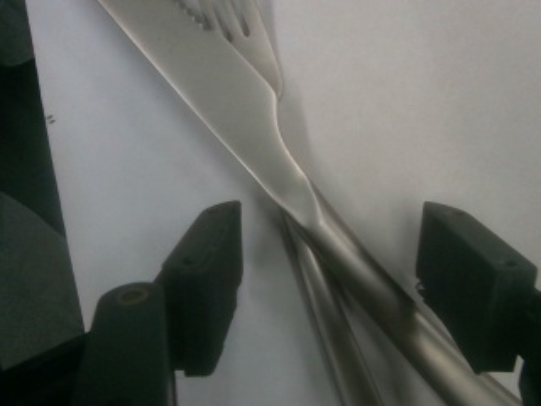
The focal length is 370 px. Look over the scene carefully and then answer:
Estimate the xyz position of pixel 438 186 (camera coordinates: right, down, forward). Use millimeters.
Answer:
(51, -5, 109)

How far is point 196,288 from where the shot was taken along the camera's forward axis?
0.218ft

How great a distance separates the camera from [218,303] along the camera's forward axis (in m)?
0.075

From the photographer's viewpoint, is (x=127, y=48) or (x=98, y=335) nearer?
(x=98, y=335)

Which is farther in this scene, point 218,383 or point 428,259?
point 218,383

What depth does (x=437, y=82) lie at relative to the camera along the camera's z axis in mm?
109

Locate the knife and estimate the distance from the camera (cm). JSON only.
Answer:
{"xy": [218, 93], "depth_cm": 10.3}

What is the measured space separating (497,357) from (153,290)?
64 mm

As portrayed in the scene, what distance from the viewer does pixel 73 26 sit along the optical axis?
0.126 metres

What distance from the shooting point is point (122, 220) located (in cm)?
12.2

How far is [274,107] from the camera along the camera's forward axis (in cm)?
10.2

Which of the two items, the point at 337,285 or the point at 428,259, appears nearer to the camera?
the point at 428,259

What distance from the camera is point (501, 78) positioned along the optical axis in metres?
0.107

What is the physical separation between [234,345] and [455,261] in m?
0.073

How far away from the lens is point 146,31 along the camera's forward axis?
10.6 cm

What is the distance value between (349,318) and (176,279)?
0.203ft

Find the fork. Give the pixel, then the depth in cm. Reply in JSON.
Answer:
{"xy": [256, 29], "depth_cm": 11.6}

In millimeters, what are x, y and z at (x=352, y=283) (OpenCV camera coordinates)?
(23, 23, 103)

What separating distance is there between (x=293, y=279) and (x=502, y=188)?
0.069 m
